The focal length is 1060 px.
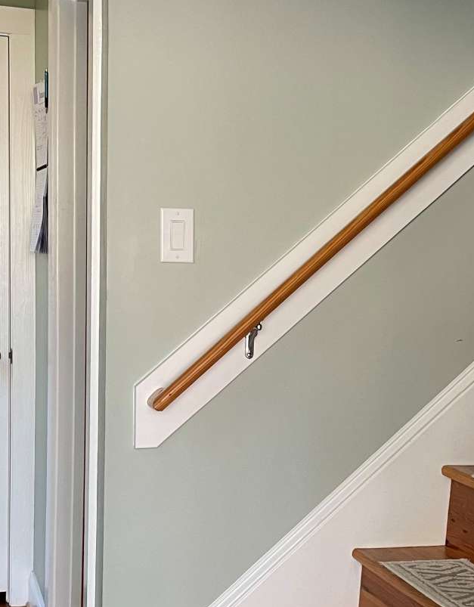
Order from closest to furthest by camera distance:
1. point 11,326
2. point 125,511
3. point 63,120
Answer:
point 125,511
point 63,120
point 11,326

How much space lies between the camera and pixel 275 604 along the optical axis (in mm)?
2469

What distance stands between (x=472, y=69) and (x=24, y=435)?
2.16 meters

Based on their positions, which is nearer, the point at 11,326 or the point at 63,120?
the point at 63,120

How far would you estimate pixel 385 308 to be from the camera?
2521 mm

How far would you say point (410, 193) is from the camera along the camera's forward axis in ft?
8.24

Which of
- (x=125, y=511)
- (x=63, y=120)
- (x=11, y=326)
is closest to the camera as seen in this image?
(x=125, y=511)

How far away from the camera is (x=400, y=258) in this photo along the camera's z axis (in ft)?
8.29

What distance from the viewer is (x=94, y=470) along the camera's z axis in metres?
2.41

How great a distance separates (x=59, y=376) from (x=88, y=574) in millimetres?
856

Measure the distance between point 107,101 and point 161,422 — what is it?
701mm

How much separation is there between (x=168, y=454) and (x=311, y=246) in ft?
1.89

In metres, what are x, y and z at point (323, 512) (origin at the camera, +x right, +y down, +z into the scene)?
(0.21, 0.50, 2.49)

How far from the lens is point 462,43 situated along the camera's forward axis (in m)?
2.55

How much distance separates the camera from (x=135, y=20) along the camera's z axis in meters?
2.35

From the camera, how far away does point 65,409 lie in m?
3.25

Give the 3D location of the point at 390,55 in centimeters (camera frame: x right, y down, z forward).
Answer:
(35, -56, 251)

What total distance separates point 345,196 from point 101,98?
59cm

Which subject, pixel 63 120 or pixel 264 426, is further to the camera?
pixel 63 120

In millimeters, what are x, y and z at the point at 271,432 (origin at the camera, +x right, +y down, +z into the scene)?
(80, 302, 2457)

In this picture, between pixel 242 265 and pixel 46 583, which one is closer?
pixel 242 265

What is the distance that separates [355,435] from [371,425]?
0.05 meters

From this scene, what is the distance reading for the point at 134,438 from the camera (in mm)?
2362
